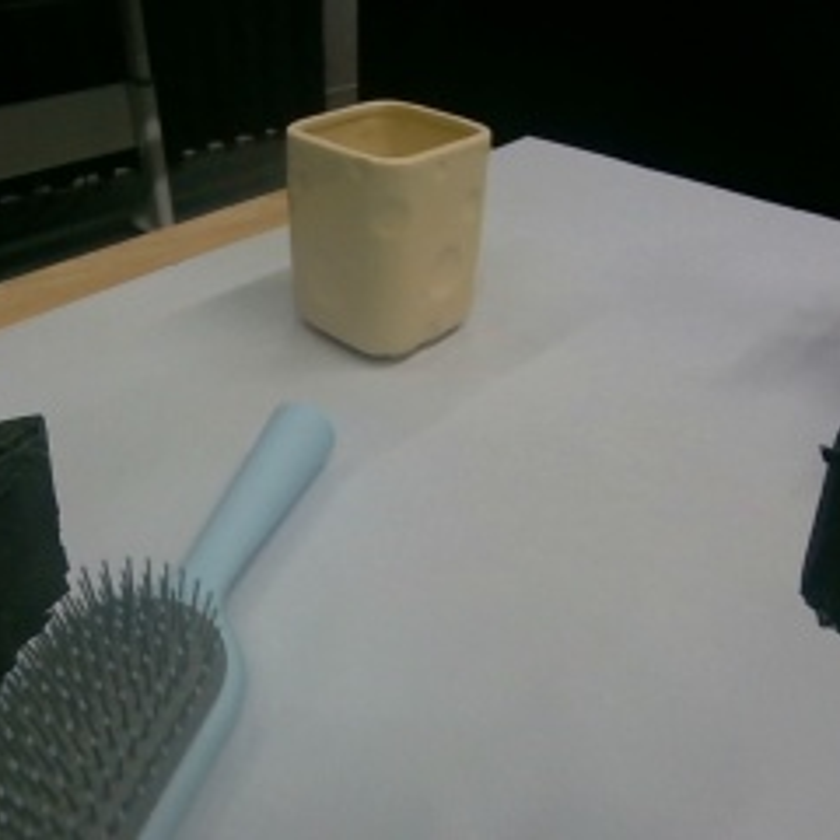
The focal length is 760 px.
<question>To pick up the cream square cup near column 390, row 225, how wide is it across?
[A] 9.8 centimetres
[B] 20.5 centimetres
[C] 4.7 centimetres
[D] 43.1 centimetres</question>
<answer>A</answer>
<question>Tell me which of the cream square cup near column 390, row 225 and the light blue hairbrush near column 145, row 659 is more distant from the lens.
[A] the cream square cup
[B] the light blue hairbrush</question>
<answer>A</answer>
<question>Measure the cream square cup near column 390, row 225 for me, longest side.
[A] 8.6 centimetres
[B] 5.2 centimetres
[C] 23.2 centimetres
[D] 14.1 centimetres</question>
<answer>D</answer>
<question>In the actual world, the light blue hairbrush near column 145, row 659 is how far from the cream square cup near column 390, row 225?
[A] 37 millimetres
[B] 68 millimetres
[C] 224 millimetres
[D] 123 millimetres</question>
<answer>C</answer>
